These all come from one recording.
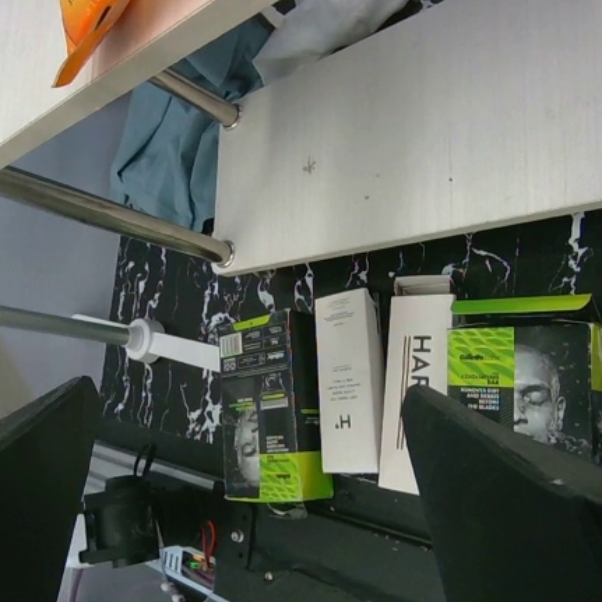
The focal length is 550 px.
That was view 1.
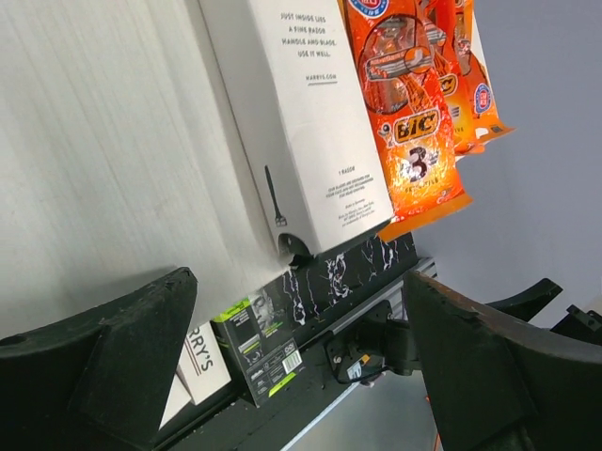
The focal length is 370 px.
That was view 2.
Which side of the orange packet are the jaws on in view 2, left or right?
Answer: Left
